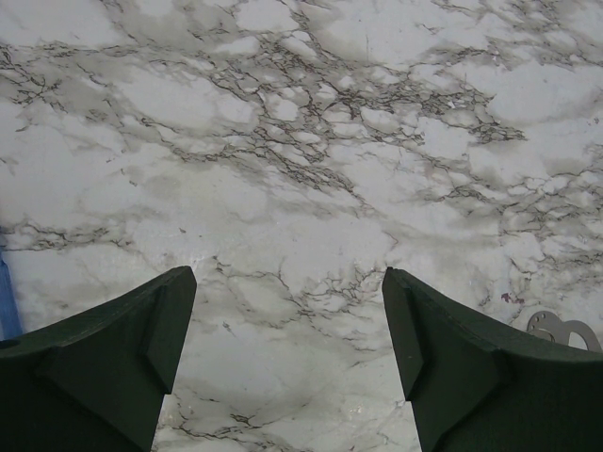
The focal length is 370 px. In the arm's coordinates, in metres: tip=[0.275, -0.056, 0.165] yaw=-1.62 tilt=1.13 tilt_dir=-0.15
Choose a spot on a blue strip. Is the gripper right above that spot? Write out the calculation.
Blue strip: at (9, 314)
Where the gripper would land: (254, 299)
Error right in the image ≈ -0.169 m
Error up in the image ≈ -0.014 m
Image right, in the arm's axes = (cos(yaw), sin(yaw)) = (cos(-1.62), sin(-1.62)) = (-0.049, -0.999)
Image up, in the arm's axes = (-sin(yaw), cos(yaw)) = (0.999, -0.049)
Move = error right × image right + error up × image up = -0.169 × (-0.049, -0.999) + (-0.014) × (0.999, -0.049) = (-0.006, 0.170) m
Target = tip + move = (0.275, -0.056) + (-0.006, 0.170) = (0.269, 0.114) m
Distance to move = √((-0.006)² + 0.170²) = 0.170 m
Lined up (within 0.02 m)? 0.170 ≥ 0.02, so no
